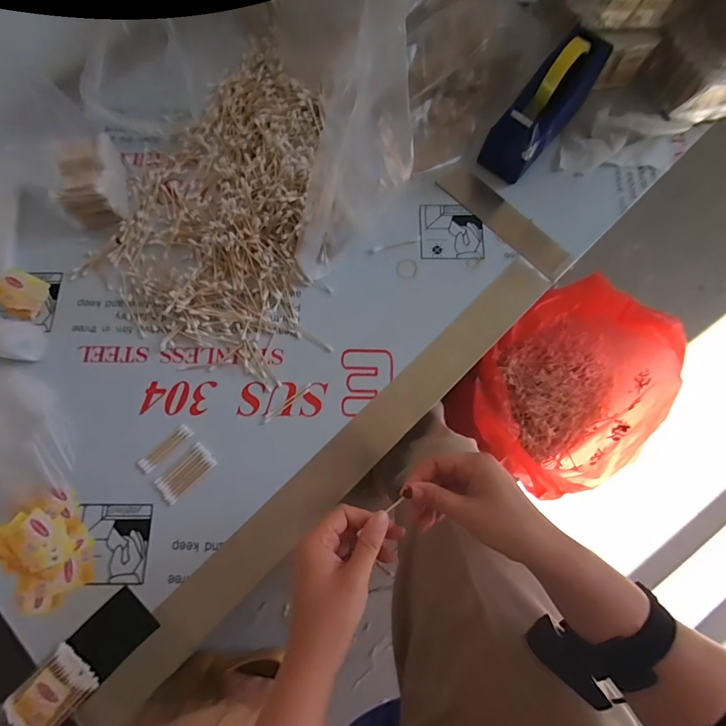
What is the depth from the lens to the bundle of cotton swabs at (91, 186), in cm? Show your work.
Opposite edges: (99, 133), (99, 229)
Actual size parallel to the image plane ≈ 13.4 cm
Size in the image = 229 − 133 = 96 px
Focal length ≈ 410 px
Distance = focal length × actual size ÷ size in the image = 410 × 13.4 ÷ 96 = 57.2 cm
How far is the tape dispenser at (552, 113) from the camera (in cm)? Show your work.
Opposite edges: (600, 37), (492, 174)
Actual size parallel to the image plane ≈ 25.0 cm
Size in the image = √((600 − 492)² + (174 − 37)²) = 174 px
Distance = focal length × actual size ÷ size in the image = 410 × 25.0 ÷ 174 = 58.9 cm
